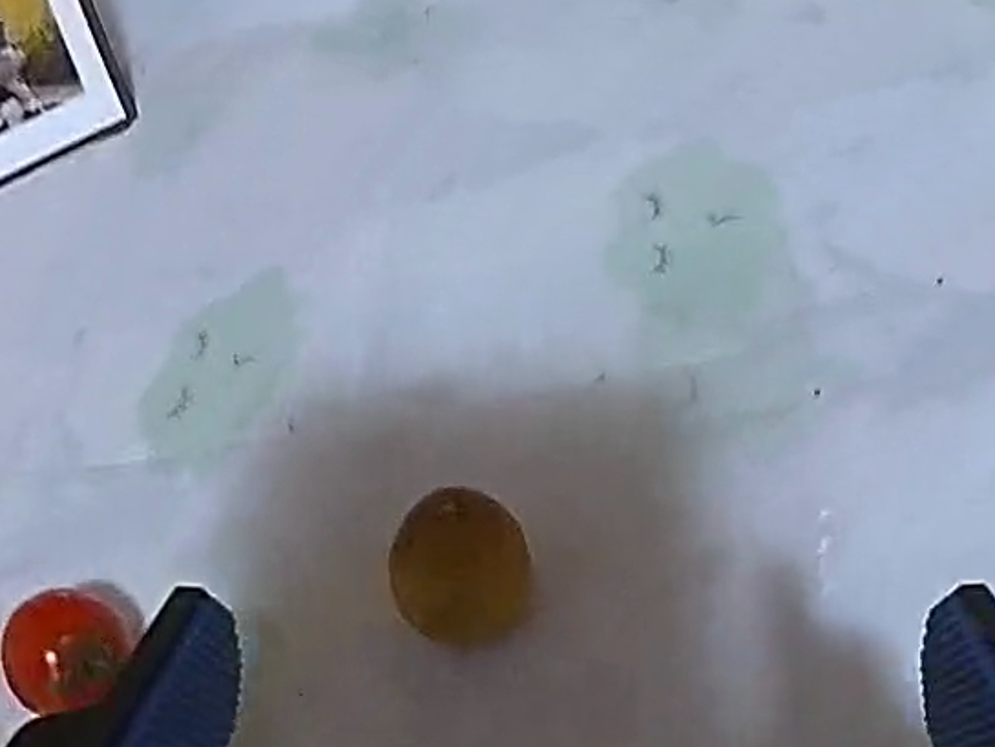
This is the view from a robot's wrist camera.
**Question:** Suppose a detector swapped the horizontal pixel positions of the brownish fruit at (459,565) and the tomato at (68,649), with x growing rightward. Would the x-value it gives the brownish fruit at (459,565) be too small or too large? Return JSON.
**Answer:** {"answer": "too small"}

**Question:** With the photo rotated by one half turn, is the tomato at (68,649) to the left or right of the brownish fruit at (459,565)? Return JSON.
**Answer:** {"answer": "right"}

